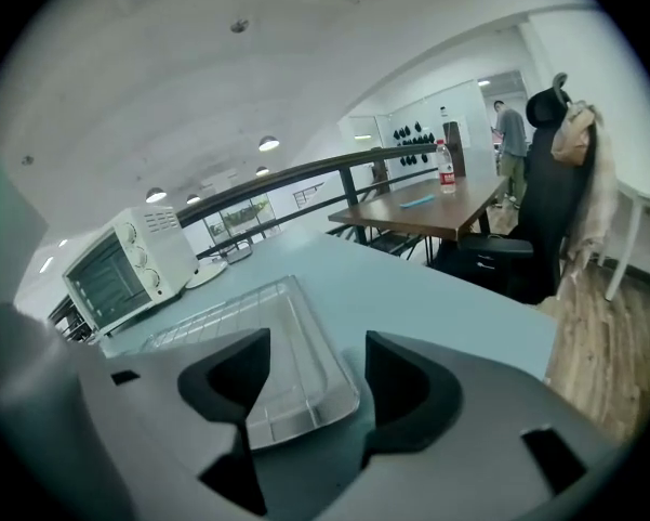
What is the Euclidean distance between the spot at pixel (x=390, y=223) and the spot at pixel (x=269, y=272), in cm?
Estimated: 35.3 centimetres.
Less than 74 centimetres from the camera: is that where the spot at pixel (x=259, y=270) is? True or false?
true
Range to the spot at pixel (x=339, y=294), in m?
It's roughly 0.206 metres from the lens.
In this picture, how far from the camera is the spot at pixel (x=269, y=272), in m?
Close to 0.334 metres.
